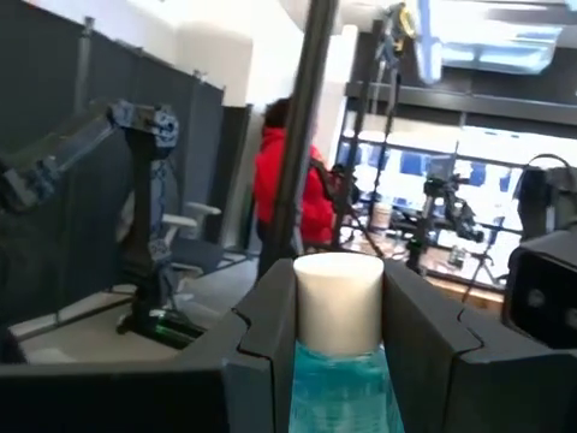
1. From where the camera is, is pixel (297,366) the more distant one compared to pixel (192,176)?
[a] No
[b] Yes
[a] No
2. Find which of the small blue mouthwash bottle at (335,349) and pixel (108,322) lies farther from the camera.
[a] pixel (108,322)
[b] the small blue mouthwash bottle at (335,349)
[a] pixel (108,322)
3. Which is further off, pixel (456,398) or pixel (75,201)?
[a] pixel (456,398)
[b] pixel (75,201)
[b] pixel (75,201)
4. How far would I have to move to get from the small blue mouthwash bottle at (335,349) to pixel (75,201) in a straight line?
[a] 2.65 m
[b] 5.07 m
[a] 2.65 m
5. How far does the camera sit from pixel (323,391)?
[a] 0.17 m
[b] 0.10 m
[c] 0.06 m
[b] 0.10 m
